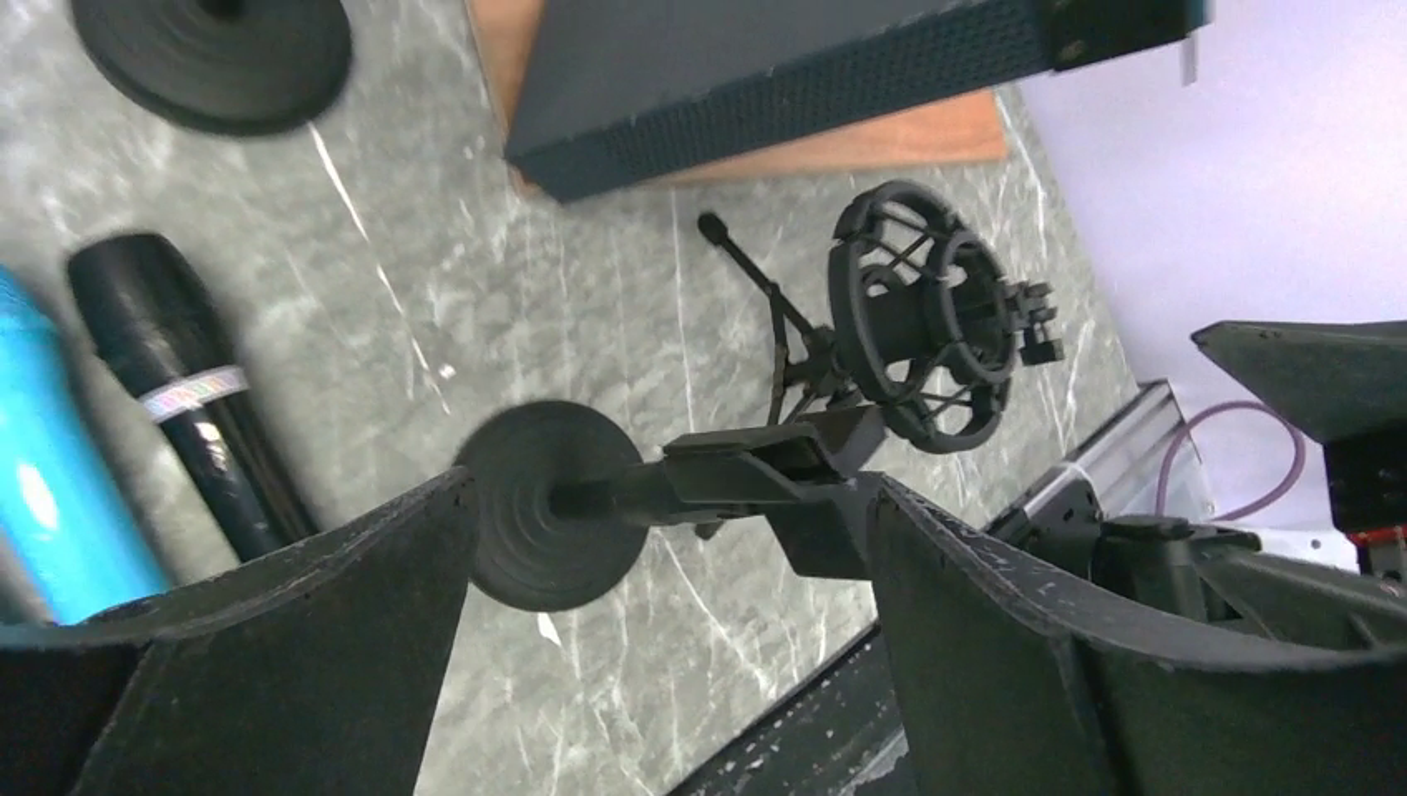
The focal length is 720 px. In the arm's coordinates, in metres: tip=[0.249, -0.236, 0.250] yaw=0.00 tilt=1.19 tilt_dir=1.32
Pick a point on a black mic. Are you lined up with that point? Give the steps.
Black mic: at (183, 390)
Going straight down, the gripper lands at: (434, 533)
Error right in the image ≈ -0.107 m
Error up in the image ≈ 0.049 m
Image right, in the arm's axes = (cos(yaw), sin(yaw)) = (cos(0.00), sin(0.00)) = (1.000, 0.000)
Image up, in the arm's axes = (-sin(yaw), cos(yaw)) = (0.000, 1.000)
Move = error right · image right + error up · image up = -0.107 · (1.000, 0.000) + 0.049 · (0.000, 1.000) = (-0.107, 0.049) m
Target = tip + move = (0.249, -0.236) + (-0.107, 0.049) = (0.142, -0.187) m
Length of the move = √((-0.107)² + 0.049²) = 0.118 m
Lined up (within 0.02 m)? 0.118 ≥ 0.02, so no
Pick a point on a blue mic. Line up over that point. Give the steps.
Blue mic: at (42, 480)
Going straight down, the gripper lands at: (434, 533)
Error right in the image ≈ -0.143 m
Error up in the image ≈ 0.012 m
Image right, in the arm's axes = (cos(yaw), sin(yaw)) = (cos(0.00), sin(0.00)) = (1.000, 0.000)
Image up, in the arm's axes = (-sin(yaw), cos(yaw)) = (0.000, 1.000)
Move = error right · image right + error up · image up = -0.143 · (1.000, 0.000) + 0.012 · (0.000, 1.000) = (-0.143, 0.012) m
Target = tip + move = (0.249, -0.236) + (-0.143, 0.012) = (0.106, -0.224) m
Length of the move = √((-0.143)² + 0.012²) = 0.144 m
Lined up to begin with (within 0.02 m)? 0.144 ≥ 0.02, so no
